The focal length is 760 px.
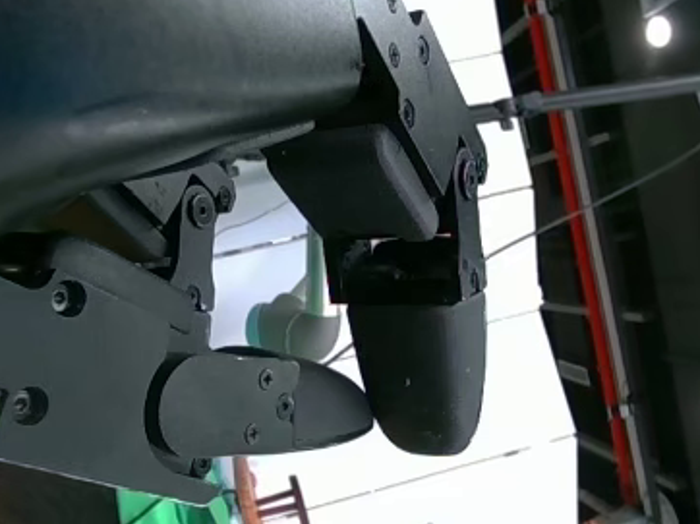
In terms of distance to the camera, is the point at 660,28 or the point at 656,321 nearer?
the point at 660,28

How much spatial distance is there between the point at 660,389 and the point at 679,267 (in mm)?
783

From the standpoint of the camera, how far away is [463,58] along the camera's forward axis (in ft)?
7.072

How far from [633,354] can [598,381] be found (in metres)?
0.461

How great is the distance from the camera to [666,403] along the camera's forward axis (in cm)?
380.9

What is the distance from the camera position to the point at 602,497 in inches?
182.88

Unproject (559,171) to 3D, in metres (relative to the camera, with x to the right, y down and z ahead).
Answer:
(1.167, -0.501, 4.204)

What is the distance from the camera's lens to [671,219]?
132.49 inches

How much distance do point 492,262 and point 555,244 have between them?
2.454m

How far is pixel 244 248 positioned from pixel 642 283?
2485 millimetres

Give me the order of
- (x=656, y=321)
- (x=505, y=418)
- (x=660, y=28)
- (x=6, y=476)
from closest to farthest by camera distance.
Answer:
(x=6, y=476), (x=505, y=418), (x=660, y=28), (x=656, y=321)

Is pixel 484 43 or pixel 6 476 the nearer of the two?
pixel 6 476

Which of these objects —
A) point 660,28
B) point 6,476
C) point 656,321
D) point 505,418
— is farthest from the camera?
point 656,321

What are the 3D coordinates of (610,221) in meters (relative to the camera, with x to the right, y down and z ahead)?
(1.323, -0.204, 3.820)

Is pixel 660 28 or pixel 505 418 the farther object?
pixel 660 28

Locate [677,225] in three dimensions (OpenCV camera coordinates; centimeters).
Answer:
(146.9, -16.3, 334.5)

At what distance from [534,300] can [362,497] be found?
74.6 centimetres

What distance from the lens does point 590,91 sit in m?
0.961

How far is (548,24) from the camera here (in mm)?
3683

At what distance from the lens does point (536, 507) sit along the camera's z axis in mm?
2209

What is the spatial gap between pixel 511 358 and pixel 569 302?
240.3 cm

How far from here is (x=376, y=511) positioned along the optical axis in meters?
2.117

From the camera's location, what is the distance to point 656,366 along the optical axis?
12.487 ft
